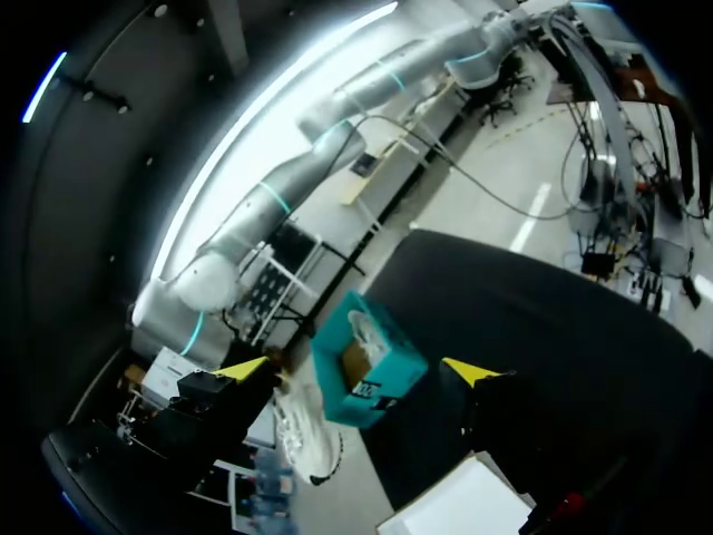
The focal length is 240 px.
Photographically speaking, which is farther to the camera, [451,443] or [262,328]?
[262,328]

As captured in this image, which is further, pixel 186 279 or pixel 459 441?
pixel 459 441

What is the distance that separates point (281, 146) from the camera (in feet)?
8.920

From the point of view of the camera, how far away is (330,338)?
931 millimetres

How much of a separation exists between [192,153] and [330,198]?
2.032 m

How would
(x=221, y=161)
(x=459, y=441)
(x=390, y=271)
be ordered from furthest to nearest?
(x=221, y=161)
(x=390, y=271)
(x=459, y=441)

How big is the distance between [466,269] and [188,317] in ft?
2.384

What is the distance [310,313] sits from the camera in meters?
3.575

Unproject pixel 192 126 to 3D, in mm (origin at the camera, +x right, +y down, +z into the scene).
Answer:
(-2109, -1883, 2013)

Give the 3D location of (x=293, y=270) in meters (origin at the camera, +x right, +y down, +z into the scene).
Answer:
(-0.798, -0.041, 2.895)

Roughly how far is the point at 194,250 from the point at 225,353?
329.3 centimetres

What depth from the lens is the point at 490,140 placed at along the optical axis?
2.218 m

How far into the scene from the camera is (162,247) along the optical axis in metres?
2.203

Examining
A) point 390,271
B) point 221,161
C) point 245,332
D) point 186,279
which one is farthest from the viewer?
point 245,332

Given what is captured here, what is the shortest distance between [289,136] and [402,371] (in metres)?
3.173

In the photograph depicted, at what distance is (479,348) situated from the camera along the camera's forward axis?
498mm

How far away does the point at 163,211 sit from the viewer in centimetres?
225.5

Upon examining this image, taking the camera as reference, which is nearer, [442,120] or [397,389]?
[397,389]

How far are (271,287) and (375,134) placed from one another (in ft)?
8.441

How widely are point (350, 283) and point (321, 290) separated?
0.509 m

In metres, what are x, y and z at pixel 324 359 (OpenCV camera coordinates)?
(-0.124, 0.332, 0.862)

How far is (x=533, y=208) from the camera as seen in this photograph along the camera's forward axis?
134.5 cm

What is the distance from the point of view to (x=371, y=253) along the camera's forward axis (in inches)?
126.93
